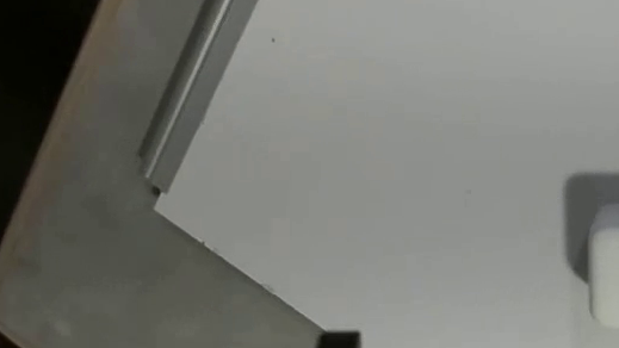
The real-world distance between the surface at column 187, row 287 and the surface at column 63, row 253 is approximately 2.8 inches.
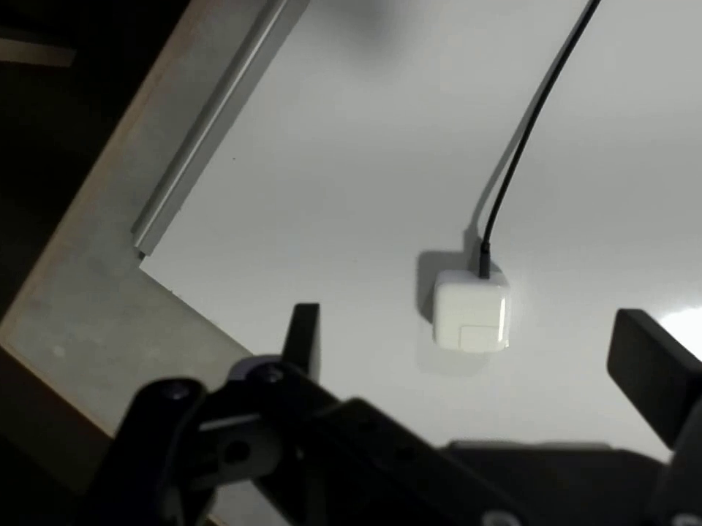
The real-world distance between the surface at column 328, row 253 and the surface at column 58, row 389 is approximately 10.4 inches.
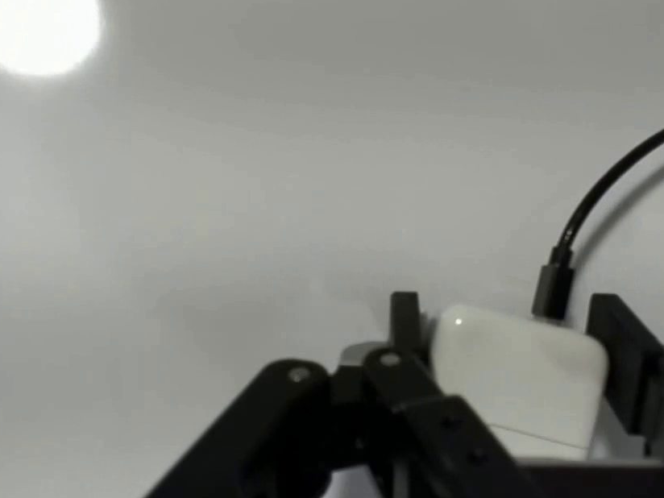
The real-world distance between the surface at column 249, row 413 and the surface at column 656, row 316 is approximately 5.5 inches.
